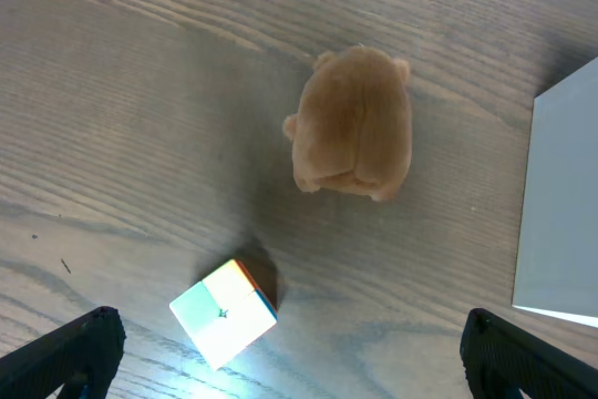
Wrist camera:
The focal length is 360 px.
Prompt: In the camera image, which one lacks the other on its left side: the small multicoloured cube at pixel (x=224, y=310) or the plush?
Response: The small multicoloured cube

Prompt: If the small multicoloured cube at pixel (x=224, y=310) were slid straight toward the plush, would it move right or left across the image?
Response: Right

Prompt: If the photo were a map with north at the top, would the small multicoloured cube at pixel (x=224, y=310) be north of the plush?
Response: No

